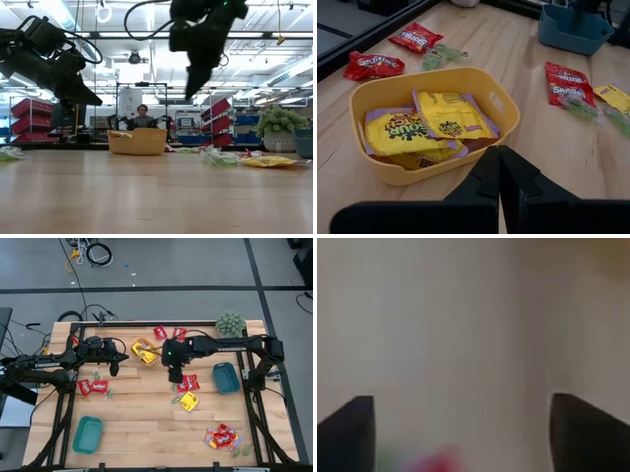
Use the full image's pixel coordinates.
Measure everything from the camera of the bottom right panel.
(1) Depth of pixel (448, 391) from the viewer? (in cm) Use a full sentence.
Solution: From the lens, pixel (448, 391) is about 23.0 cm away.
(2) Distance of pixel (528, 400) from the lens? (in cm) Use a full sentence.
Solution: The distance from the camera to pixel (528, 400) is 23.3 cm.
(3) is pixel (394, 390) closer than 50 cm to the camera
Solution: Yep
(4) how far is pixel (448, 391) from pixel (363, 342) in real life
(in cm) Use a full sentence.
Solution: The distance separating pixel (363, 342) and pixel (448, 391) is roughly 4.6 cm.
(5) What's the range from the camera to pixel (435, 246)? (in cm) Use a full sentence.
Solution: Looking through the camera, pixel (435, 246) is about 23.1 cm away.
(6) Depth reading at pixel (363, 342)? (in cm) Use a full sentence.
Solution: Pixel (363, 342) sits 22.7 cm from the camera.
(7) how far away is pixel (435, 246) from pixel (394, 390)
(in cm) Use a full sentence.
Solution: In the real scene, pixel (394, 390) and pixel (435, 246) are separated by 7.1 cm, point to point.
